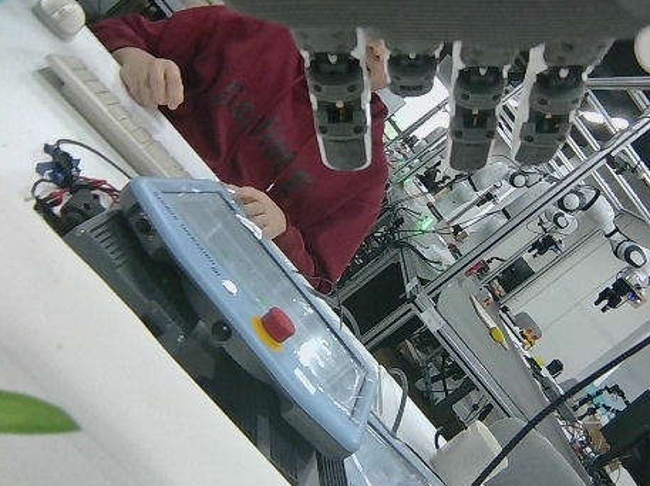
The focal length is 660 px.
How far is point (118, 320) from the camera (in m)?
0.409
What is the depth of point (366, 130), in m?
0.217
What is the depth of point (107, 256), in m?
0.493
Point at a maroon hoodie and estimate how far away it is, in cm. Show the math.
Position in the image: (246, 115)
Endpoints: (187, 9), (373, 223)
Size in the image = sqrt((373 - 187)^2 + (223 - 9)^2) = 284 px
Actual size ≈ 56.1 cm
Depth = focal length * actual size / size in the image = 660 * 56.1 / 284 = 130.4 cm
